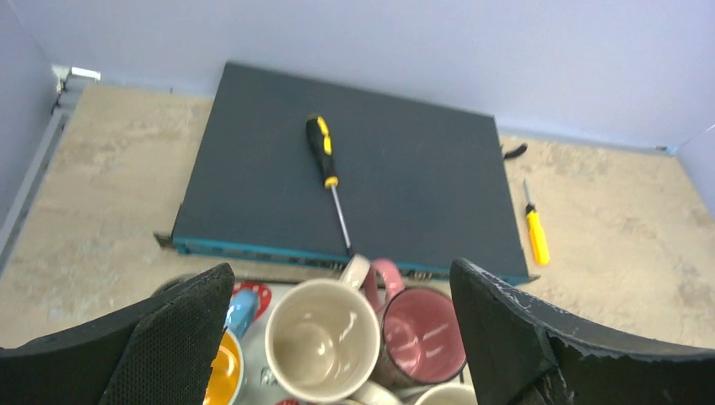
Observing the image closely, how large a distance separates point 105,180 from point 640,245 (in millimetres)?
822

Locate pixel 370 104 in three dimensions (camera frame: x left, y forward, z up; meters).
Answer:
(-0.012, 0.555, 0.156)

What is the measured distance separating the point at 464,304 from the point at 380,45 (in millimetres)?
480

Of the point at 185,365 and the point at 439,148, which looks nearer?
the point at 185,365

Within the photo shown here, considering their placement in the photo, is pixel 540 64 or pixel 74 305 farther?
pixel 540 64

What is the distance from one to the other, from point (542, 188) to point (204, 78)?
0.581 m

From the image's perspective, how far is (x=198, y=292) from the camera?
114 millimetres

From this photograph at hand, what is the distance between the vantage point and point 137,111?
1.653 ft

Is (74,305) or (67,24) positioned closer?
(74,305)

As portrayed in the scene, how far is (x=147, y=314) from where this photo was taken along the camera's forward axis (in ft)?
0.293

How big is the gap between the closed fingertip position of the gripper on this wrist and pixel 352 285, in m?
0.183

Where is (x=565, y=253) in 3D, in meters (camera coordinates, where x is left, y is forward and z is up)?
(-0.319, 0.568, -0.075)

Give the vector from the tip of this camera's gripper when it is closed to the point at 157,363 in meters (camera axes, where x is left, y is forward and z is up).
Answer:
(0.044, -0.058, -0.014)

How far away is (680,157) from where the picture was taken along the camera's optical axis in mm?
793

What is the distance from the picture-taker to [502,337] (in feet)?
0.316

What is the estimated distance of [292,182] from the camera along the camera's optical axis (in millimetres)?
456

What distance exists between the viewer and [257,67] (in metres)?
0.542

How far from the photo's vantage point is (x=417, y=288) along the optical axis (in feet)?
1.131

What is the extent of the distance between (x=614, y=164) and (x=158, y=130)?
0.808 meters

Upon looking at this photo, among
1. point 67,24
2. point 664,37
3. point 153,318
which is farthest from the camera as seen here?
point 664,37

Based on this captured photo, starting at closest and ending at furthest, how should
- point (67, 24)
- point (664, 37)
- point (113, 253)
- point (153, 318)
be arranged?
point (153, 318), point (113, 253), point (67, 24), point (664, 37)

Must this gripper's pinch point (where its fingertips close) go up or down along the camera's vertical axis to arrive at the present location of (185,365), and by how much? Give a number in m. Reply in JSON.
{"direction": "down", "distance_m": 0.021}

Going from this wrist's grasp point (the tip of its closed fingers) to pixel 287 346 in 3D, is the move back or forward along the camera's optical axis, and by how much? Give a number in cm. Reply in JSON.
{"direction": "forward", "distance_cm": 24.5}

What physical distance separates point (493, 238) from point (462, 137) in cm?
17.1

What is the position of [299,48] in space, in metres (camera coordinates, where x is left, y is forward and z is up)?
(0.091, 0.523, 0.228)

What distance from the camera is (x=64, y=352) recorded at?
0.063 metres

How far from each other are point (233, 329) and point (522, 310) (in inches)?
10.93
